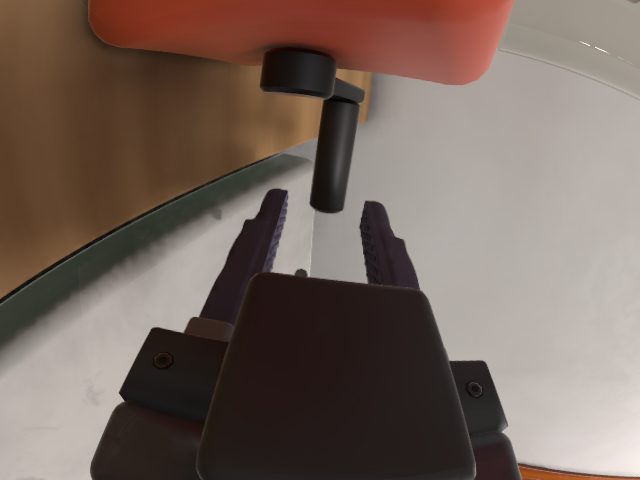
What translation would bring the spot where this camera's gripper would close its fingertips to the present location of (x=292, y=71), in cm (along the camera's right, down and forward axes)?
(-1.0, -3.1, -8.9)

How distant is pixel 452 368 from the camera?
62 mm

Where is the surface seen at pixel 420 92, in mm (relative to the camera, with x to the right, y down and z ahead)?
(121, -178, 330)

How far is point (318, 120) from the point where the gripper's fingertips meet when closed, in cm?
12.0

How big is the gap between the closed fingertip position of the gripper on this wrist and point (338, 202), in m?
0.029

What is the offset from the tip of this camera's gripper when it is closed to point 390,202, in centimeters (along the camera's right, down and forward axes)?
(9.4, -3.4, 24.8)

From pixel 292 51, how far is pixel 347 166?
6.5cm

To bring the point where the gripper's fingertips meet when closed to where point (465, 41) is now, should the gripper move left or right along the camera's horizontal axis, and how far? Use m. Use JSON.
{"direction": "right", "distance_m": 0.027}

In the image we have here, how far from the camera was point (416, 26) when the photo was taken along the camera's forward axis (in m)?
0.044

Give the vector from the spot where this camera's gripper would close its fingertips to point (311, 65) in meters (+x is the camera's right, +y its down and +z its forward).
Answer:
(-0.005, -0.033, -0.089)

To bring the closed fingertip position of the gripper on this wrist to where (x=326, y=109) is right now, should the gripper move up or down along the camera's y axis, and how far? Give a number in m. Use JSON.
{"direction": "up", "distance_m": 0.039}

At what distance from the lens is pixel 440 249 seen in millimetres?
411

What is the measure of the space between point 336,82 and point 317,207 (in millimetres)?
59

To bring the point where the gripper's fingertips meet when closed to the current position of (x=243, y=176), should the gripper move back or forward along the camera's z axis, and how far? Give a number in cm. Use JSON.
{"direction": "forward", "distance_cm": 11.6}

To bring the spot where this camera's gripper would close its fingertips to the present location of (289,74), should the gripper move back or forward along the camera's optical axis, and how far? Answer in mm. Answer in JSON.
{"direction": "back", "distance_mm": 89}

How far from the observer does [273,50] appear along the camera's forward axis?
3.09 inches

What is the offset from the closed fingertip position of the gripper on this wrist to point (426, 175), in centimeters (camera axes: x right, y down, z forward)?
(13.4, -6.6, 20.8)

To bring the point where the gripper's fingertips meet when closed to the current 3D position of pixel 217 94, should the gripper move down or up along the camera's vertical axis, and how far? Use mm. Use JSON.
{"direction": "up", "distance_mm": 58}

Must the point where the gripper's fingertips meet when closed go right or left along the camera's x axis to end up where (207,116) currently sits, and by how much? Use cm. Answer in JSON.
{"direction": "left", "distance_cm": 6.0}
